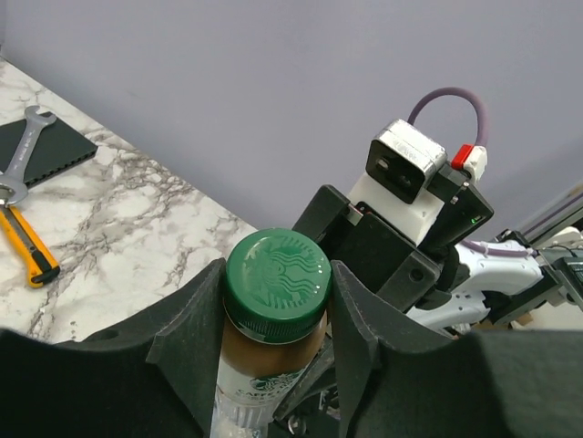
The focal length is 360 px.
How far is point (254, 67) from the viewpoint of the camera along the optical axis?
637 millimetres

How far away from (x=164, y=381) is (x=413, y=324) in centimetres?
5.4

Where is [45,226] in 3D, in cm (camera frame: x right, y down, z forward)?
(-35.3, 0.5, 49.9)

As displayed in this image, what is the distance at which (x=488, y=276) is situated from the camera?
1.367 ft

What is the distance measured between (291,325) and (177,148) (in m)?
0.700

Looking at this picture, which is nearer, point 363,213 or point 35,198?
point 363,213

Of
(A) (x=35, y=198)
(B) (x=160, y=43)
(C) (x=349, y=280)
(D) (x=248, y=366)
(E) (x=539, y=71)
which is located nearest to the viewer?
(C) (x=349, y=280)

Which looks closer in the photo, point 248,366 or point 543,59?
point 248,366

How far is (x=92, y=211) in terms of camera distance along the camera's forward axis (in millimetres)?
563

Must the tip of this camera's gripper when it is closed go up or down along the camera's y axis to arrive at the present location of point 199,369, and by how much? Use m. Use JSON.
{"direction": "down", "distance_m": 0.017}

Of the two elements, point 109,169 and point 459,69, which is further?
point 109,169

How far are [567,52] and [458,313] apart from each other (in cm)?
42.8

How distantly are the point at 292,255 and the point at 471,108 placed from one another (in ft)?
1.941

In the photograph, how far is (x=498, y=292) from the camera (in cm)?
50.1

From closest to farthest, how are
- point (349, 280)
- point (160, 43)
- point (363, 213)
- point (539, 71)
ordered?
1. point (349, 280)
2. point (363, 213)
3. point (539, 71)
4. point (160, 43)

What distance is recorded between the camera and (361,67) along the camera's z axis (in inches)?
23.84

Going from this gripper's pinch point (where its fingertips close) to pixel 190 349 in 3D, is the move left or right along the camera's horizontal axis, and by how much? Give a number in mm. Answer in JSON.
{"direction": "left", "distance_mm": 17}

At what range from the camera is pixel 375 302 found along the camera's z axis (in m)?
0.099

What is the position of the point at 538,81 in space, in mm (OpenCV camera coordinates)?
(391, -227, 565)

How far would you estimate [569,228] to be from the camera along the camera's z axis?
658 mm

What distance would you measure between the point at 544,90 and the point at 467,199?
1.495 feet

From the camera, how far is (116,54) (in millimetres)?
667

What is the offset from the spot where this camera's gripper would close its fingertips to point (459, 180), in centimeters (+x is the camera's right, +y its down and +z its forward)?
(10.5, -4.5, 6.3)

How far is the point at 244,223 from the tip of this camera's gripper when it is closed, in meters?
0.628

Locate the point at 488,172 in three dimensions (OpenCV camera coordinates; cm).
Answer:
(36.2, -9.6, 66.0)

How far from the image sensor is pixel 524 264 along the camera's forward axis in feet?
1.477

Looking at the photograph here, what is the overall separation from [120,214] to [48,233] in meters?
0.113
